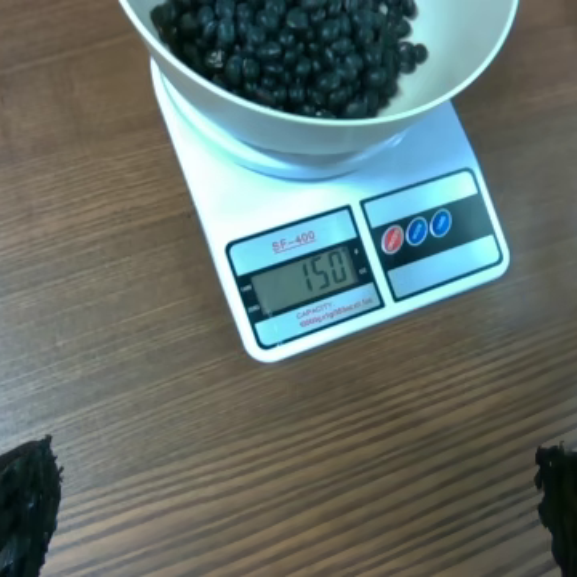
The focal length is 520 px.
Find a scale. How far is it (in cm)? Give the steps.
Pixel: (355, 238)
Endpoints: (199, 216), (460, 126)
Apparent span = sqrt((460 - 199)^2 + (216 - 126)^2) = 276 px
Actual span: about 15.0 cm
Distance from the camera = focal length * actual span / apparent span = 520 * 15.0 / 276 = 28.3 cm
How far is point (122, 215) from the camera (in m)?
0.271
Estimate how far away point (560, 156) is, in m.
0.321
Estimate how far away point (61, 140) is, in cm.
27.4
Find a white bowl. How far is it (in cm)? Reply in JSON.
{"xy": [462, 26], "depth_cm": 24.1}
